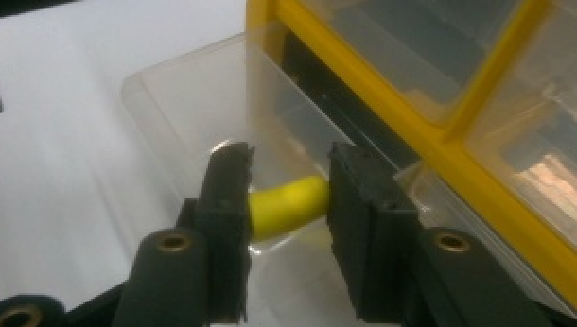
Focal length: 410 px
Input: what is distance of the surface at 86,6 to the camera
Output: About 40 centimeters from the camera.
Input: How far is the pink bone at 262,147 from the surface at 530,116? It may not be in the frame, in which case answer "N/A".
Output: N/A
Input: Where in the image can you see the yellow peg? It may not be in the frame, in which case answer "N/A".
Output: 288,205
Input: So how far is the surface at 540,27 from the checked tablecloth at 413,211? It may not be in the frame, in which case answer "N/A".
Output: N/A
